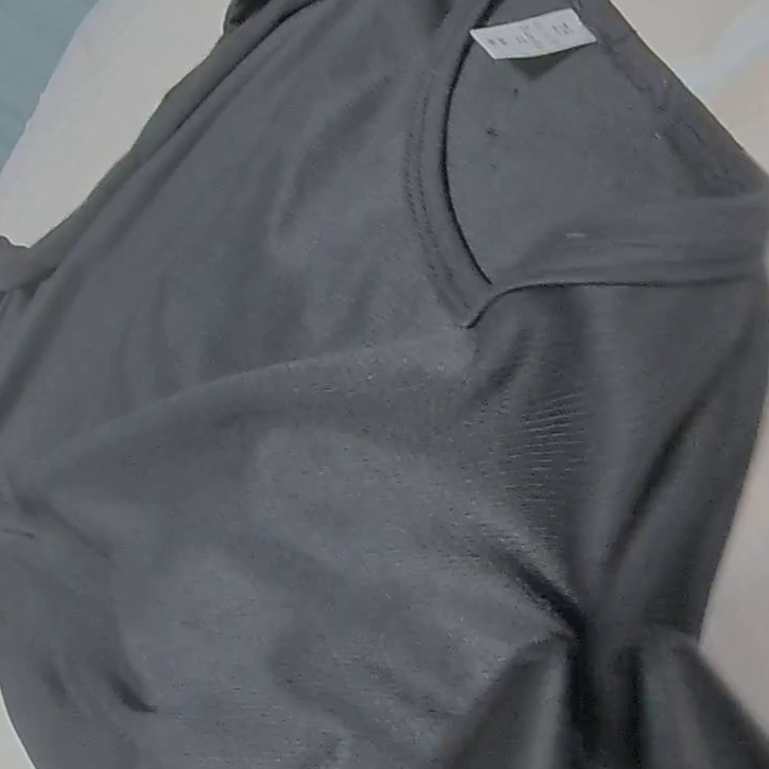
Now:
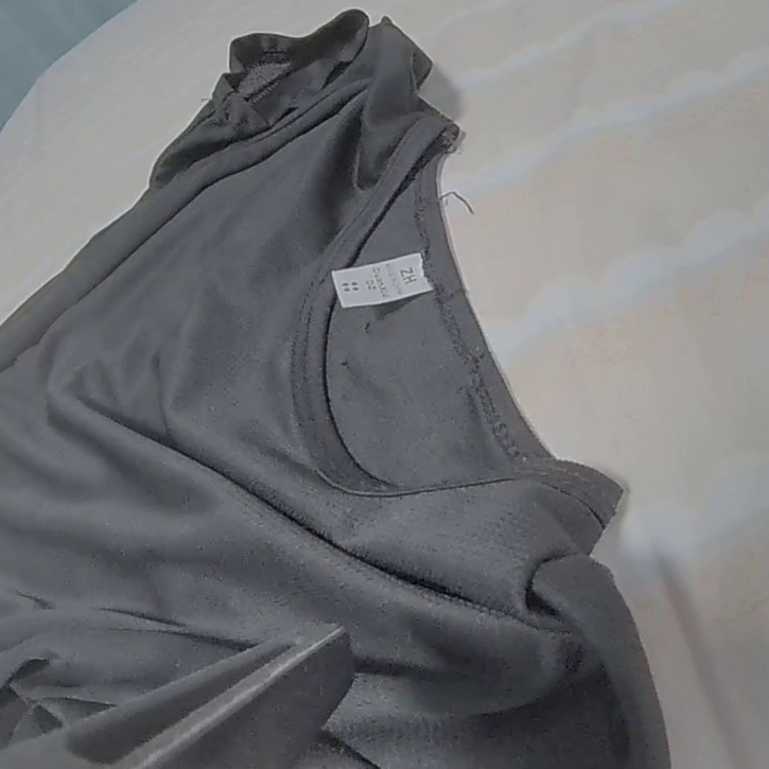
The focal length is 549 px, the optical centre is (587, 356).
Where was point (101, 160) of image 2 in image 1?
[161, 49]
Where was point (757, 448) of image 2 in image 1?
out of view
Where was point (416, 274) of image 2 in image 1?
[572, 27]
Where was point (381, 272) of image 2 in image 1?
[529, 28]
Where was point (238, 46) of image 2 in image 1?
out of view
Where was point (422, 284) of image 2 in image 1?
[582, 36]
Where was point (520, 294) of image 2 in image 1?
[706, 29]
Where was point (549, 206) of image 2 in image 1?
out of view
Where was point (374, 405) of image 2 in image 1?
[541, 161]
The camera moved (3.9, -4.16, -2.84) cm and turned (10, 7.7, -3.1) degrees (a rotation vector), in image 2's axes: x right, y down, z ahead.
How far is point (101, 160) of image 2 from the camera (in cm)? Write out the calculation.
Match in image 1: (161, 49)
Lens distortion: too large to triangulate
Depth ≈ 35.7 cm
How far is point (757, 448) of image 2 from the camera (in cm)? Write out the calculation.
Match in image 1: out of view, so can't triangulate
Depth ≈ 13.7 cm
